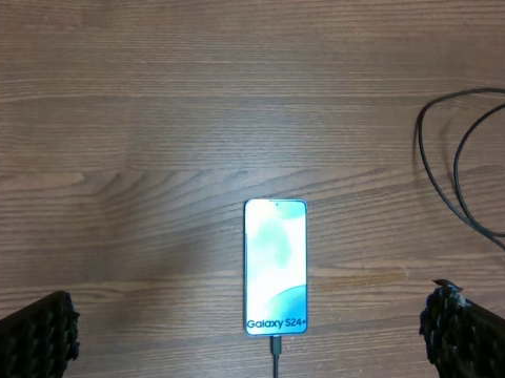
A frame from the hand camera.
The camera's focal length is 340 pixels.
Q1. The phone @ (x=276, y=225) is to the right of the end effector, true? True or false?
A1. True.

Q2. Along the approach direction, how far must the gripper still advance to reach the phone @ (x=276, y=225)? Use centimetres.
A2. 27.6 centimeters.

